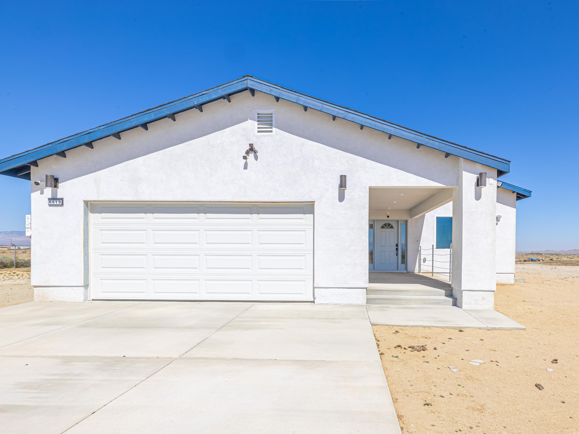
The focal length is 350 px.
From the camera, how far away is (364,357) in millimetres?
4885

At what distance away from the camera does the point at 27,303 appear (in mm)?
8888

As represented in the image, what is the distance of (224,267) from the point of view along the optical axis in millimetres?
8881

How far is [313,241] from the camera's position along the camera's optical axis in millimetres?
8749

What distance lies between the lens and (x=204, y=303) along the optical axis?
8788mm

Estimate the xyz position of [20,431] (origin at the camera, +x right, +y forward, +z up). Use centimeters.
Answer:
(-234, 310, -187)

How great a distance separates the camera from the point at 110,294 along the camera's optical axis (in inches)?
358

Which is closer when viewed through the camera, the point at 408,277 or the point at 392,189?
the point at 392,189

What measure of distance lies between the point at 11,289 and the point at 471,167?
15.3 m

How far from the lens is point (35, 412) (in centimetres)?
344

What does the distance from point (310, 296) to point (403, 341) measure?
128 inches

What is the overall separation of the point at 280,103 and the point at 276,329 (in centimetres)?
535

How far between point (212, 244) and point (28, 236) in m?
4.47

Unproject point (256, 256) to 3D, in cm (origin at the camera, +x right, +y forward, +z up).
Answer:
(-82, 887, -98)

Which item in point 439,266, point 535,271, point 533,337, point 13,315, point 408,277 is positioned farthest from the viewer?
point 535,271

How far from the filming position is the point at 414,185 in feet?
27.9

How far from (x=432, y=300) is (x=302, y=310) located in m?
3.27

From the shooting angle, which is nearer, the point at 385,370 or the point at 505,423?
the point at 505,423

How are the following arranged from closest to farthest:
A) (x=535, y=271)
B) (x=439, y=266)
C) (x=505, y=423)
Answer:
(x=505, y=423), (x=439, y=266), (x=535, y=271)

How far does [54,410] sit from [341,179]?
6703 millimetres

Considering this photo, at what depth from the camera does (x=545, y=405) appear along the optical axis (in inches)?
144

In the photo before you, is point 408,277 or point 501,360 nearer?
point 501,360

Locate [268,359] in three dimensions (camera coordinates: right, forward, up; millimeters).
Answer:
(-289, 4822, -1949)
